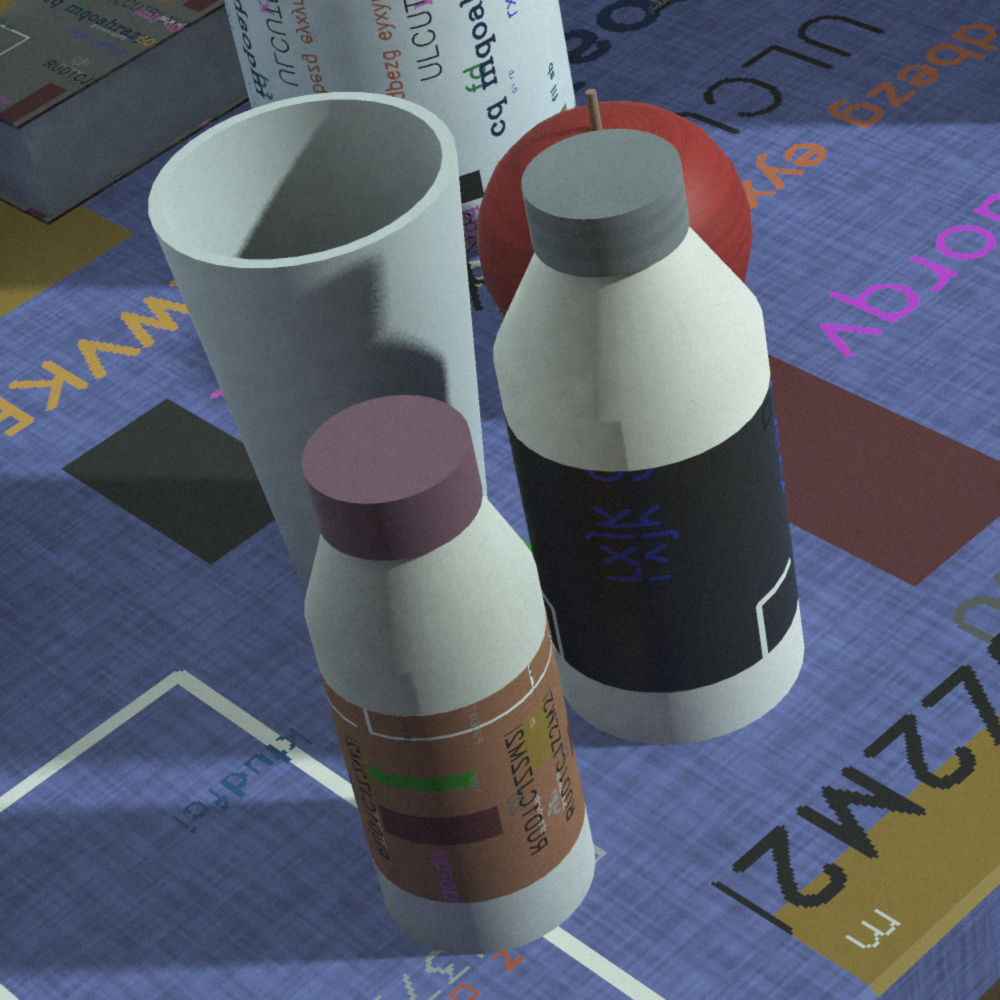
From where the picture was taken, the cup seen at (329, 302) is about twenty-one inches away.
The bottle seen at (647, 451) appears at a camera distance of twenty inches.
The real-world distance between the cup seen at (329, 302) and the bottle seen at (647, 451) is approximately three inches.
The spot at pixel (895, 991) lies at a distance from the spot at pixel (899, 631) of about four inches.
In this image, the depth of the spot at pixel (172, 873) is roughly twenty-two inches.
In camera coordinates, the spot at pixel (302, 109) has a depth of twenty-three inches.
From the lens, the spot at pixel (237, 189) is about twenty-three inches away.
